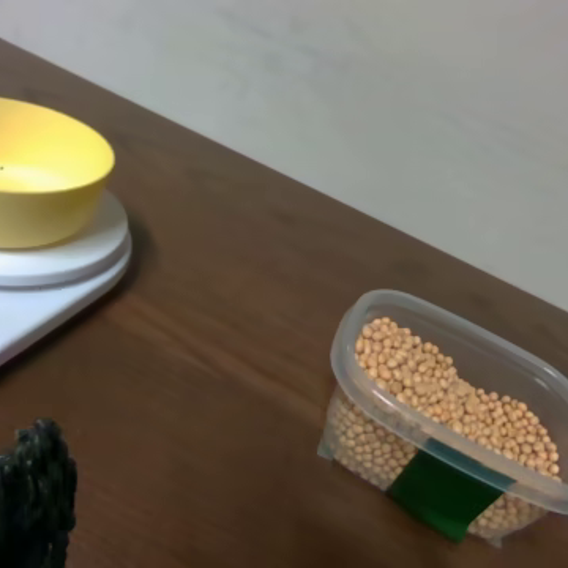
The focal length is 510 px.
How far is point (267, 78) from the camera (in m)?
0.577
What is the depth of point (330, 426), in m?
0.295
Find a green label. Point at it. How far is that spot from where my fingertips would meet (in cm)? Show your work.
Where the fingertips would meet: pixel (311, 469), depth ≈ 9.5 cm
Green label: pixel (445, 497), depth ≈ 26.6 cm
Ahead = object depth − fingertip depth = 26.6 − 9.5 = 17.1 cm
Right of the fingertips ≈ 7.0 cm
Down from the fingertips ≈ 7.8 cm
Distance = √(ahead² + right² + down²) = √(17.1² + 7.0² + 7.8²) = 20.1 cm
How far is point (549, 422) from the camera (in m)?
0.320
